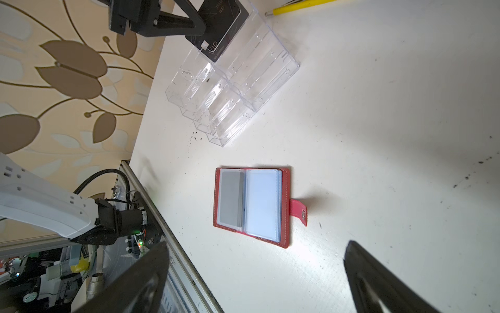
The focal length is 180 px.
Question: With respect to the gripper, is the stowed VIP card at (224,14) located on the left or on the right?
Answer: left

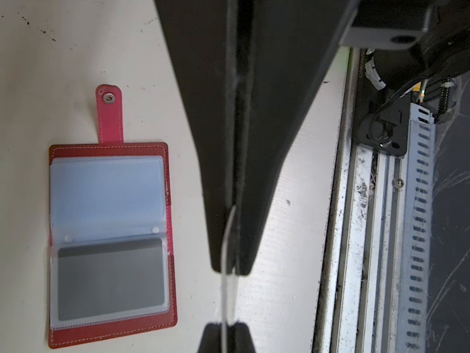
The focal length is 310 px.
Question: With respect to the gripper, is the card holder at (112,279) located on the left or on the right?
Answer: left

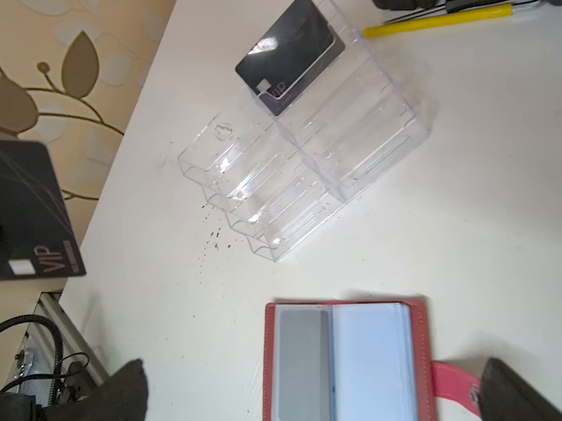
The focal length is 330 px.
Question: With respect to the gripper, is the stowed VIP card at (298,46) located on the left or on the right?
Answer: left

